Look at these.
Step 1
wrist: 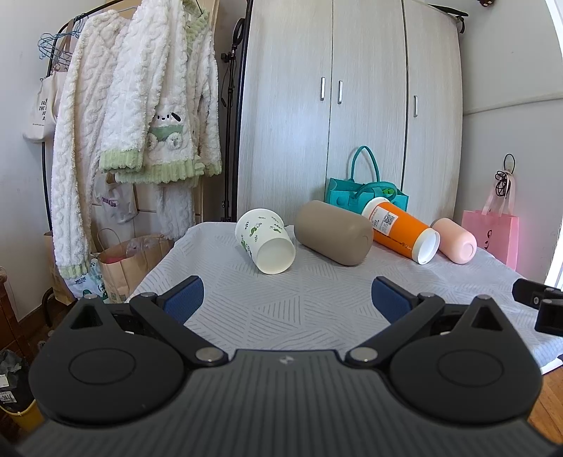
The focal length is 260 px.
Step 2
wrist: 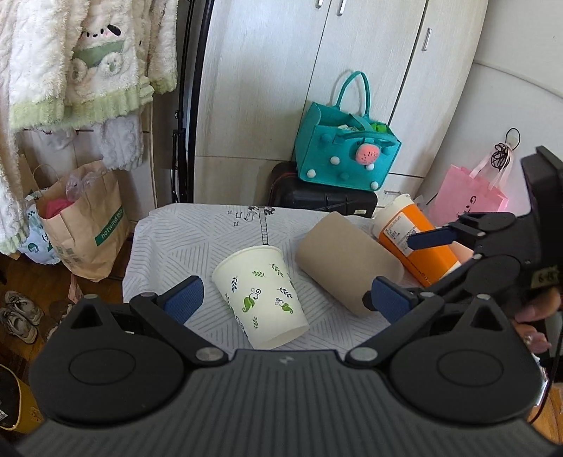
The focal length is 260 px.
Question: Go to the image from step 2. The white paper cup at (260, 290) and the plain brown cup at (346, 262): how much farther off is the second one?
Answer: 4.3 cm

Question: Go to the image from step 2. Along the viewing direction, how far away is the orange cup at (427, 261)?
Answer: 30.1 cm

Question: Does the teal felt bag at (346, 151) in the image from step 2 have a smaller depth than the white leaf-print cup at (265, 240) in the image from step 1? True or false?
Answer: false

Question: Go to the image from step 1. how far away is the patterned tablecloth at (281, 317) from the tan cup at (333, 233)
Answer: 15.4 cm

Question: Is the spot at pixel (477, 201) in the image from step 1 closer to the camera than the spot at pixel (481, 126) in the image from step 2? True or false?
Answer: false

